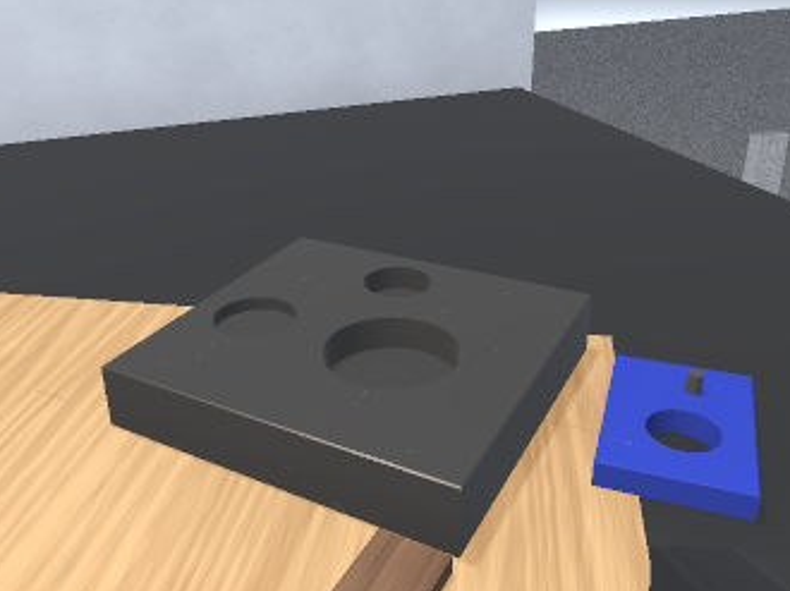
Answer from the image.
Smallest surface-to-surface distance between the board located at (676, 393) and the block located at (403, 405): 14 mm
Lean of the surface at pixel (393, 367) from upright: 90 deg
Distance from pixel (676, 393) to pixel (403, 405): 100 mm
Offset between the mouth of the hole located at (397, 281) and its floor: 10 mm
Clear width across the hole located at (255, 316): 33 mm
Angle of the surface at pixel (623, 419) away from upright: 90 deg
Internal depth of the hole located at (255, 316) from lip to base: 5 mm
